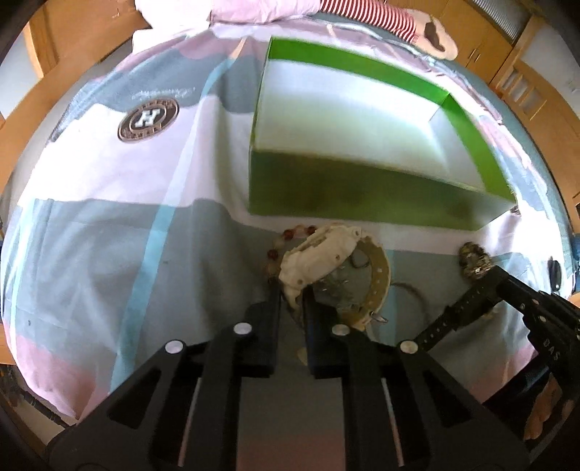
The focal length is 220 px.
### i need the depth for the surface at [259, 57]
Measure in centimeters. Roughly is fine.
Close to 28 centimeters.

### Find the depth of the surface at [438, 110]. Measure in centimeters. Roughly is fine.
26 centimeters from the camera.

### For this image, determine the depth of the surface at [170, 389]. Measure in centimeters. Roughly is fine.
It's 4 centimeters away.

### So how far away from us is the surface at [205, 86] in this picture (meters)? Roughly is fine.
Maybe 0.21 meters.

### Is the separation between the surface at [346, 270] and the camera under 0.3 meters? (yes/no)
yes

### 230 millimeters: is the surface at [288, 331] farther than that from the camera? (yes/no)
no

